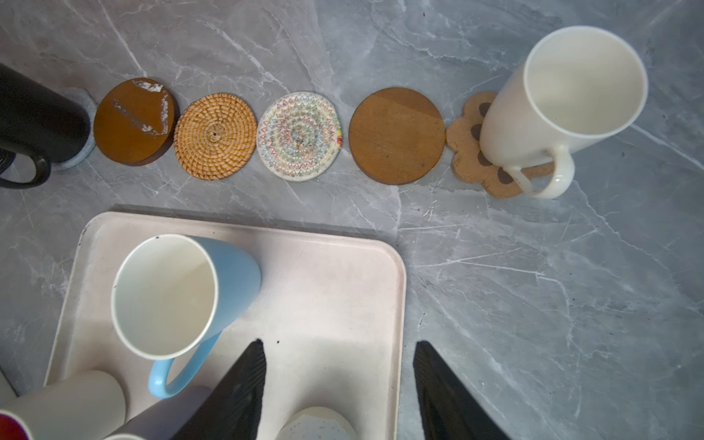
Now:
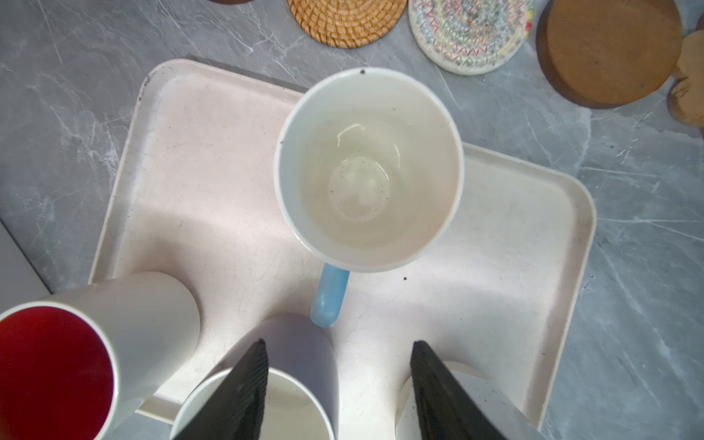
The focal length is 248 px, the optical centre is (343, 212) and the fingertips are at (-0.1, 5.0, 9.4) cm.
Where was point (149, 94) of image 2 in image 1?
[87, 238]
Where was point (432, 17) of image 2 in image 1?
[273, 148]
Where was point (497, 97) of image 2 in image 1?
[329, 191]
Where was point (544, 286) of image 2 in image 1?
[385, 329]
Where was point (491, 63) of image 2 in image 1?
[316, 170]
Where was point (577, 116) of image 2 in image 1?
[389, 193]
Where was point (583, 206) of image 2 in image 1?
[398, 262]
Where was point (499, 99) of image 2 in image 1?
[330, 192]
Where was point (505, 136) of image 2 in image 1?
[339, 217]
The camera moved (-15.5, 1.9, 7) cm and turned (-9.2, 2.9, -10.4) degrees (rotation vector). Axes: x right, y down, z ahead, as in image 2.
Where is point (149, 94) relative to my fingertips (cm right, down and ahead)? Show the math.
In image 1: (87, 238)
Lens distortion: small
With the camera's turn undone = (87, 238) rotated by (9.2, -2.9, 10.4) degrees = (60, 148)
Disparity in x = 60 − 149 = -89 px
Pixels from centre = 60 − 343 = -283 px
Depth = (focal length × move right − pixels from centre × move ahead) / disparity = (248 × (-15.5) − (-283) × 7) / (-89) = (-3844 − (-1981)) / (-89) = -1863 / (-89) = 20.9 cm
Right of the camera ≈ -16.4 cm
Down from the camera ≈ -9.4 cm
From the fingertips = (right, down, depth) − fingertips = (-16.4, -9.4, 20.9) − (-0.1, 5.0, 9.4) = (-16.3, -14.4, 11.5) cm
Between the fingers? no
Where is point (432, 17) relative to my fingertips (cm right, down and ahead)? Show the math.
In image 1: (273, 148)
Lens distortion: small
With the camera's turn undone = (273, 148) rotated by (9.2, -2.9, 10.4) degrees = (272, 88)
Disparity in x = 272 − 432 = -160 px
Pixels from centre = 272 − 343 = -71 px
Depth = (focal length × move right − pixels from centre × move ahead) / disparity = (248 × (-15.5) − (-71) × 7) / (-160) = (-3844 − (-497)) / (-160) = -3347 / (-160) = 20.9 cm
Right of the camera ≈ 7.6 cm
Down from the camera ≈ -15.5 cm
From the fingertips = (right, down, depth) − fingertips = (7.6, -15.5, 20.9) − (-0.1, 5.0, 9.4) = (7.7, -20.5, 11.5) cm
Between the fingers? no
